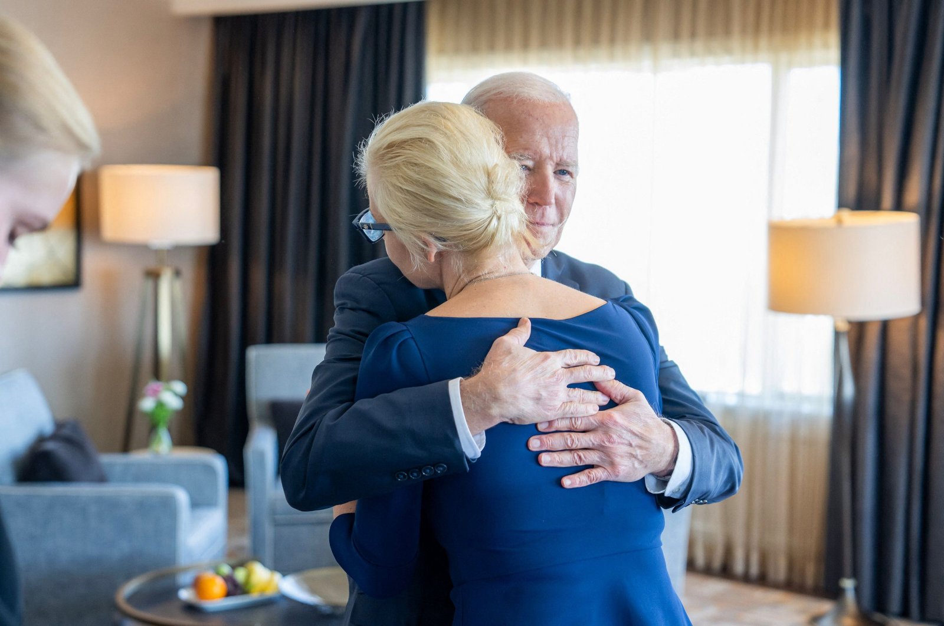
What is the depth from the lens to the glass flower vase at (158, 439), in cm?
483.6
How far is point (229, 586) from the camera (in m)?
3.256
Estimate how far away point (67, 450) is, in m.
3.781
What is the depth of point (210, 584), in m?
3.203
